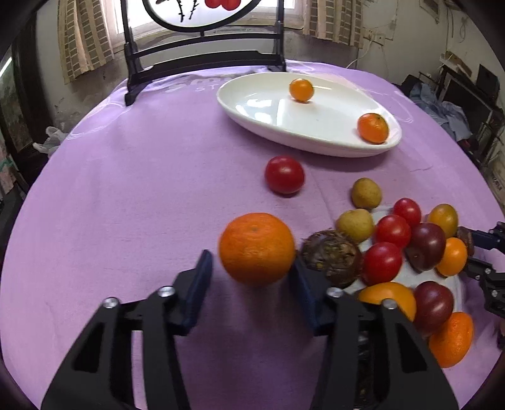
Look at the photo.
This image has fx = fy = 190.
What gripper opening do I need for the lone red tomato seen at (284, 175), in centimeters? 3.2 centimeters.
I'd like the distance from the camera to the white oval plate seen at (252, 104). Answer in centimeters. 24.9 centimeters.
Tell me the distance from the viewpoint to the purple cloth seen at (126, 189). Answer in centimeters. 15.9 centimeters.
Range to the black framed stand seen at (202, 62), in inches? 13.4 inches.
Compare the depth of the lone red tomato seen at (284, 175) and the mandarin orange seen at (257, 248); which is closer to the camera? The mandarin orange.
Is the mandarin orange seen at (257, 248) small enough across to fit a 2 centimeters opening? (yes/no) No.
